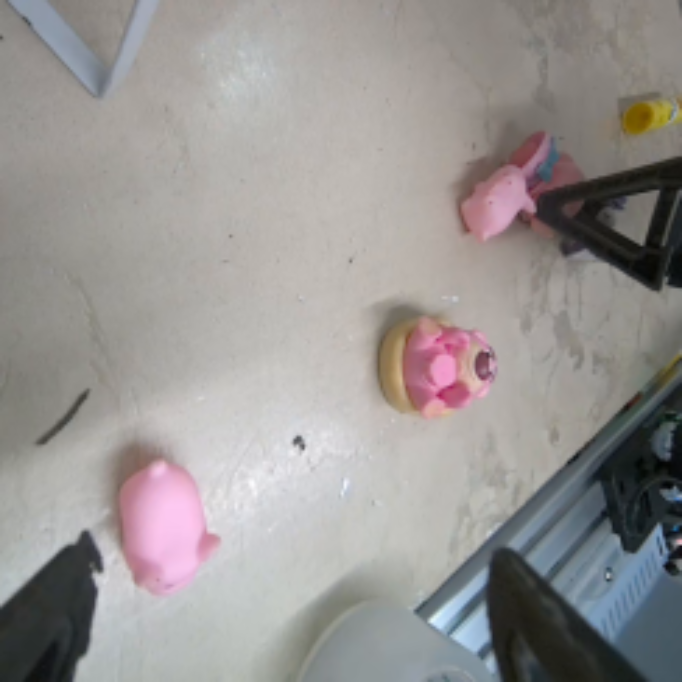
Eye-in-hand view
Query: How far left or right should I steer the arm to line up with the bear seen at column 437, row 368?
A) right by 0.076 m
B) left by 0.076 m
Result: A
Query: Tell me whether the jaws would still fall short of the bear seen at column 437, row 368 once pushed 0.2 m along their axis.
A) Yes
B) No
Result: B
